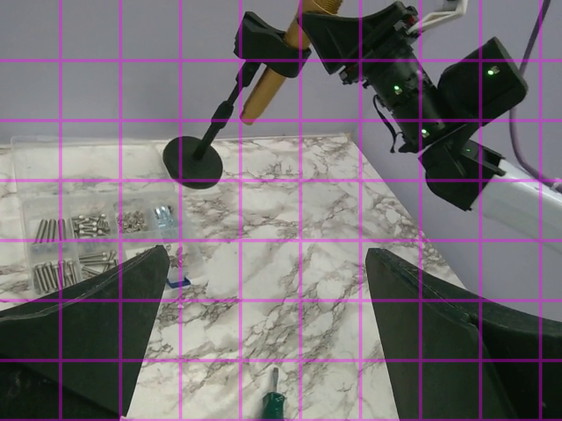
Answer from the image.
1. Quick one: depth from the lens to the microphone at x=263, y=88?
491 mm
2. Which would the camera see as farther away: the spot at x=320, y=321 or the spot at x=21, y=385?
the spot at x=320, y=321
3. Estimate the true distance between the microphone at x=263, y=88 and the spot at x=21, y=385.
476 mm
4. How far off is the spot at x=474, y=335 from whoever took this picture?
68 mm
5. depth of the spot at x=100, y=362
94 mm
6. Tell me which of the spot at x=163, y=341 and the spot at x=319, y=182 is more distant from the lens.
the spot at x=319, y=182
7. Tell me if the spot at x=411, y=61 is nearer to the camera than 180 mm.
no
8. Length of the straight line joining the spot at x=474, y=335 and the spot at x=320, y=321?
515 mm
